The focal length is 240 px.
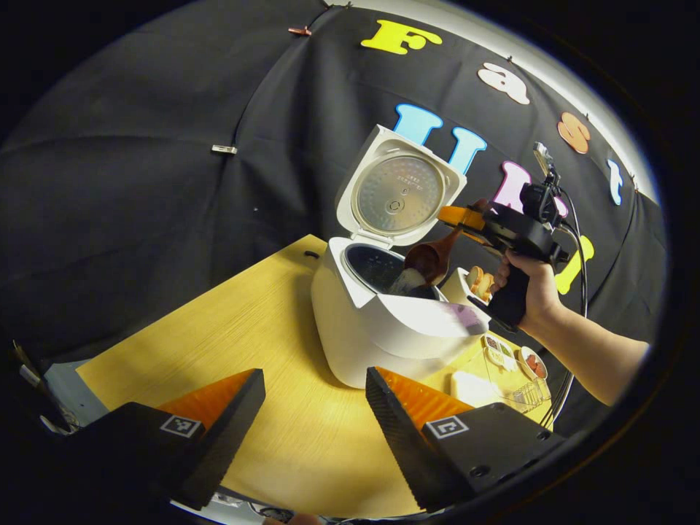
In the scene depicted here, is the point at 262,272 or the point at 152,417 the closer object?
the point at 152,417

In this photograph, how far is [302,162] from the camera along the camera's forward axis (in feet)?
2.364

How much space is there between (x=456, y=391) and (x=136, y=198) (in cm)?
97.7

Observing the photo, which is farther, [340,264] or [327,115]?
[327,115]

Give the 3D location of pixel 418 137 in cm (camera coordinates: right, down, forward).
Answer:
(24.4, -46.7, 65.1)

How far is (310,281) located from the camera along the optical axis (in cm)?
56.2

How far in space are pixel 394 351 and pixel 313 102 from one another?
835 mm

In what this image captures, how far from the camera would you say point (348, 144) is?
2.245 ft

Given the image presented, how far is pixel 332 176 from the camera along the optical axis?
726mm

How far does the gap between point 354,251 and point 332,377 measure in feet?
0.853

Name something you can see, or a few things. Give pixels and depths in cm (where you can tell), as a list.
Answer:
- white rice cooker (384, 328): 25.4 cm
- wooden table (253, 328): 36.0 cm
- dark wooden spoon (428, 259)
- inner pot (373, 266)

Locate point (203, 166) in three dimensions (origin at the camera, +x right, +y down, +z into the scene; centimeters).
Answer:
(-46.0, -36.4, 58.7)

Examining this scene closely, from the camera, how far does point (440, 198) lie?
1.544 ft

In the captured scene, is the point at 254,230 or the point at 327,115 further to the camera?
the point at 254,230

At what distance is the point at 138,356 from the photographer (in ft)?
0.646

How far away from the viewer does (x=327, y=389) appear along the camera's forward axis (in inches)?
12.45

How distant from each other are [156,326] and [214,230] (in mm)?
617

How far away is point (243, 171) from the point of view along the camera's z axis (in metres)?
0.707
